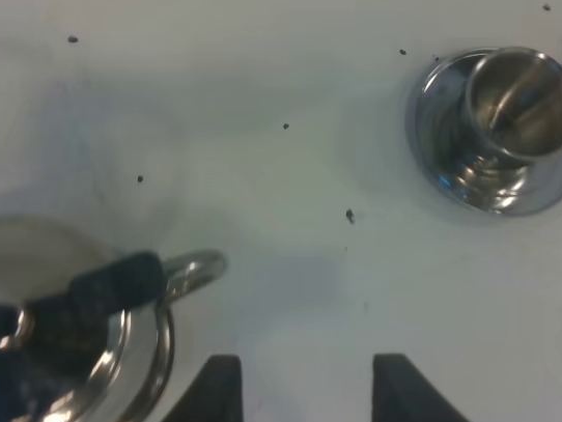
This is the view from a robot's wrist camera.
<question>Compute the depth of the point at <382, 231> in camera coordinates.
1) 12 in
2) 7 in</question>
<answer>1) 12 in</answer>
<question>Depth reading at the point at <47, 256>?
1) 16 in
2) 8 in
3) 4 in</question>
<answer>2) 8 in</answer>
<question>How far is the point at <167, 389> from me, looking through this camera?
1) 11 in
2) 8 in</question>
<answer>1) 11 in</answer>
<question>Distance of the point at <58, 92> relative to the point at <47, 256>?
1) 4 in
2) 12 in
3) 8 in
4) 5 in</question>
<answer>4) 5 in</answer>
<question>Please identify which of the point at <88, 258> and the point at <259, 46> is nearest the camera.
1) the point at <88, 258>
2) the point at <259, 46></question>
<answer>1) the point at <88, 258></answer>
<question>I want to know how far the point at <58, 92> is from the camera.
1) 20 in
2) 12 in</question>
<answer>2) 12 in</answer>
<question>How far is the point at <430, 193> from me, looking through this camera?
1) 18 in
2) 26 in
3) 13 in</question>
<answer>3) 13 in</answer>
